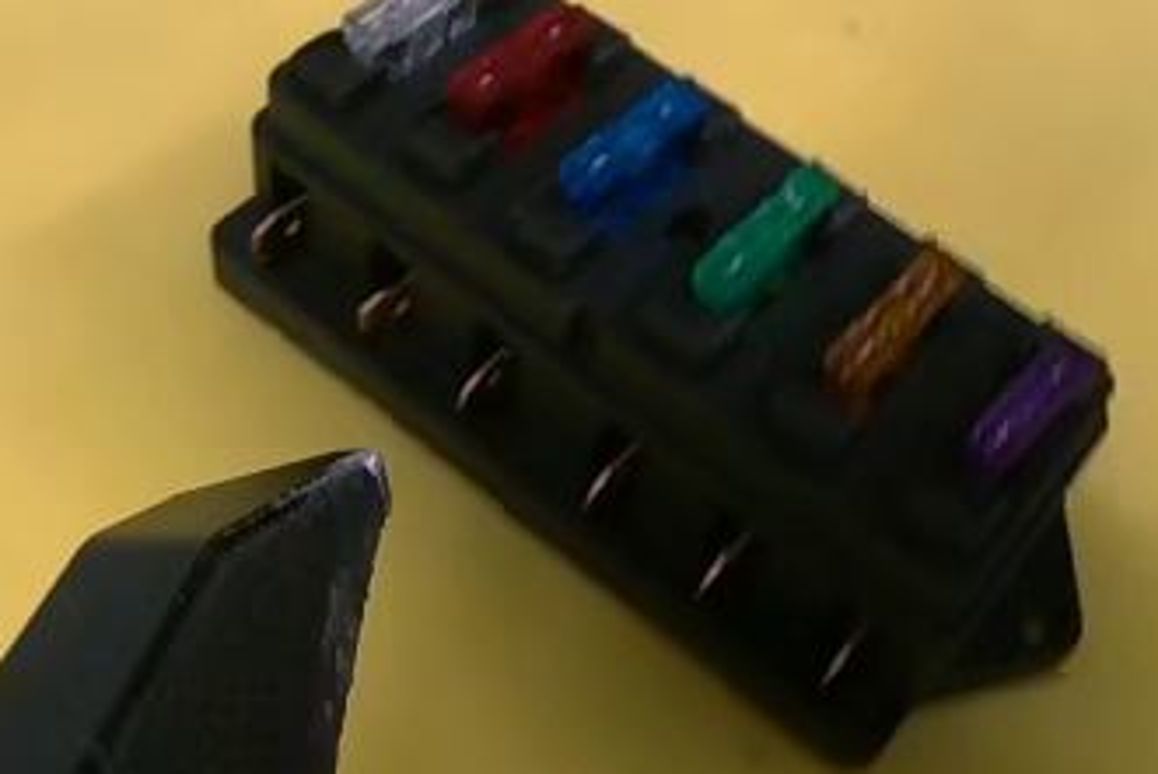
How much is the width of the fuse box? Tell me briefly.
The fuse box: about 49mm.
Measure how far the red fuse seen at x=523, y=78 and the fuse box seen at x=764, y=408 are from each other. Tell me briefly.
46mm
